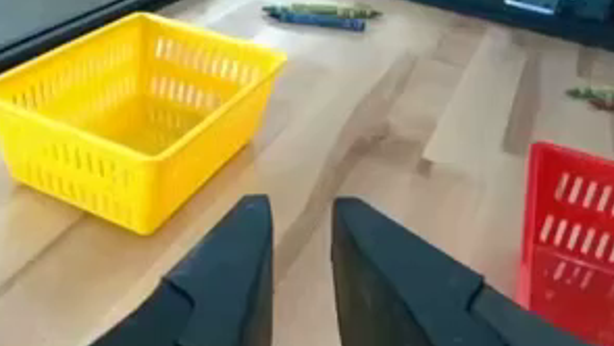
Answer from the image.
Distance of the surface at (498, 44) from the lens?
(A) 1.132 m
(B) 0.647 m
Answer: B
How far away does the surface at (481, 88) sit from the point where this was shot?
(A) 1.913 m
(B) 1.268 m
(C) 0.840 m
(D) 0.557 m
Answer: D
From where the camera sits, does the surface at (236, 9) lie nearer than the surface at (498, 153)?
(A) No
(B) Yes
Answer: A
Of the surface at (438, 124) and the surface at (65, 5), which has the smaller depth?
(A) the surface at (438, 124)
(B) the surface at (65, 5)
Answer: A
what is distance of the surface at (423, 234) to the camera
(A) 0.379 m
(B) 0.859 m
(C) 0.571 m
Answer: A
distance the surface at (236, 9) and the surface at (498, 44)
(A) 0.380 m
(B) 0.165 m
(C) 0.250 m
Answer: C
